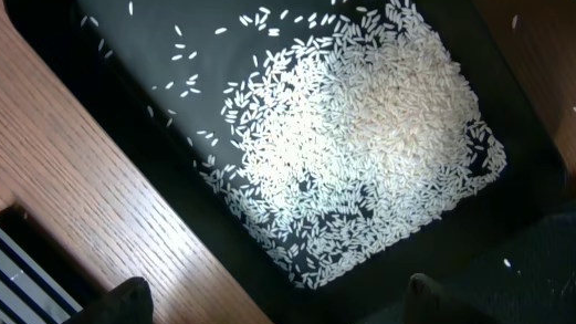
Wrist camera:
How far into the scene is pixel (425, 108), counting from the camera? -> roughly 22.2 cm
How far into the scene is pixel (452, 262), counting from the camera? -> roughly 22.2 cm
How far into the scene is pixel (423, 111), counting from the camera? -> roughly 22.2 cm
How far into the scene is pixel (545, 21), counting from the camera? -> roughly 21.0 cm
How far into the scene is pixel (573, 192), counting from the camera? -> roughly 23.8 cm
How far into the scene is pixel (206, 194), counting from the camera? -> roughly 24.0 cm
